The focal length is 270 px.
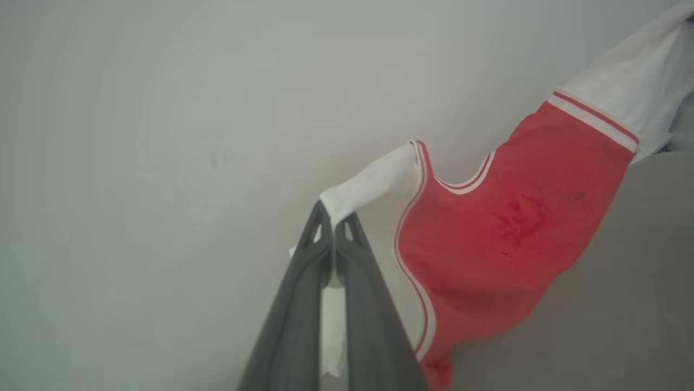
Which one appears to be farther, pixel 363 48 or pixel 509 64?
pixel 509 64

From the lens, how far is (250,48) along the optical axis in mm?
240

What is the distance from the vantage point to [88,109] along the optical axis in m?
0.22

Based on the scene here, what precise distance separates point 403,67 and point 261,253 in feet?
0.94

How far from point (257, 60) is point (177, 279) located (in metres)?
0.28

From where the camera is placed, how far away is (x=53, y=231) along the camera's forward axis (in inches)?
10.07

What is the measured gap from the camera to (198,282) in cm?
34.5

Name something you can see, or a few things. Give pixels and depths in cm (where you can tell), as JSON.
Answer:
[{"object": "garment", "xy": [499, 233]}, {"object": "pale plain wall", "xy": [163, 135], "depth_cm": 25.0}]

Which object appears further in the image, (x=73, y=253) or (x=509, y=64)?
(x=509, y=64)

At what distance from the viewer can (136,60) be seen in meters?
0.22

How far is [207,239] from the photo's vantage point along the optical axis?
31.6 cm

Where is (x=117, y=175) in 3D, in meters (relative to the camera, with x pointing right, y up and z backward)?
(-0.222, 0.011, -0.253)

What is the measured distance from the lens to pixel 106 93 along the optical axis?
0.22 metres

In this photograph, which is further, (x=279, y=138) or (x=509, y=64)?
(x=509, y=64)

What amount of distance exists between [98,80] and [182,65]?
6.9cm

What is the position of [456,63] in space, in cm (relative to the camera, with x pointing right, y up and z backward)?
(13.2, 14.6, -31.0)

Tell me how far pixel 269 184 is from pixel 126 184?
139 mm

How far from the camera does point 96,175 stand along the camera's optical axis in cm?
24.6
